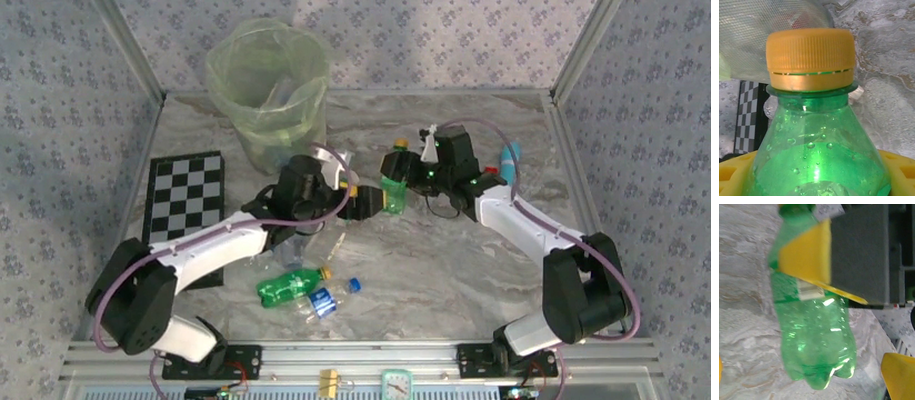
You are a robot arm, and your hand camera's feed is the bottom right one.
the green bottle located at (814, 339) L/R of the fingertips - Right
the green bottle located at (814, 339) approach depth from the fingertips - 2.8 cm
